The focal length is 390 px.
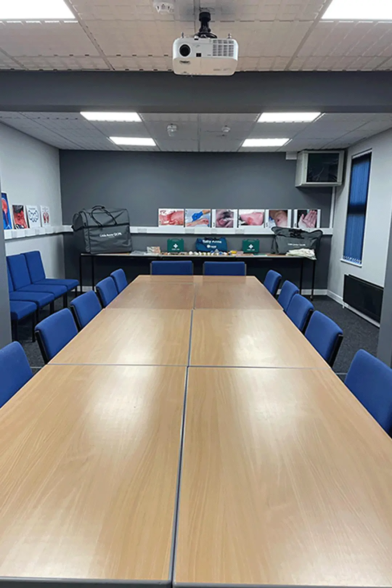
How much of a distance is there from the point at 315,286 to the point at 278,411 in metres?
6.35

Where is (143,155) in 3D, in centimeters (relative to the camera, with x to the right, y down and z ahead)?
(-95, -252, 712)

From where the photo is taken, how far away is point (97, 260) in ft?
24.2

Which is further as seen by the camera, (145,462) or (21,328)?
(21,328)

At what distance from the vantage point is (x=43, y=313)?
589 cm

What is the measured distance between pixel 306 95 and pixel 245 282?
197 centimetres

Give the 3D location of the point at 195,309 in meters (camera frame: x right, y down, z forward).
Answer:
(0.00, 0.13, 3.14)

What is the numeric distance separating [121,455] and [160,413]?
0.28m

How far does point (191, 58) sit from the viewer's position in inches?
91.4

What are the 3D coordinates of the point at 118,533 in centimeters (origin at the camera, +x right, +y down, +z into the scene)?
(-18, 56, 92)

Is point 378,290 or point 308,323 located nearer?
point 308,323

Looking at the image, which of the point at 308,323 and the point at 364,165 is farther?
the point at 364,165

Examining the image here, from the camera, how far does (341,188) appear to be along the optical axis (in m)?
6.89

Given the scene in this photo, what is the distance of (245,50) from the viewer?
2912 mm

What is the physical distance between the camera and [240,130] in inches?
208

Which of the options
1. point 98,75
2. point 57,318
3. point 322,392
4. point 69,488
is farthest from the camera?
point 98,75

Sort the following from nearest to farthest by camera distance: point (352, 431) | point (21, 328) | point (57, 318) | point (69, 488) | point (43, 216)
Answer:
point (69, 488) → point (352, 431) → point (57, 318) → point (21, 328) → point (43, 216)

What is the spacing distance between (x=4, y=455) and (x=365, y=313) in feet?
17.7

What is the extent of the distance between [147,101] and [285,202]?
441cm

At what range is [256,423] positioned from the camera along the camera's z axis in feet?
4.66

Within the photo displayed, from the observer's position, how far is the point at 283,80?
3.35 meters

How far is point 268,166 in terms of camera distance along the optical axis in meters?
7.14

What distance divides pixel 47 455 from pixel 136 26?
104 inches
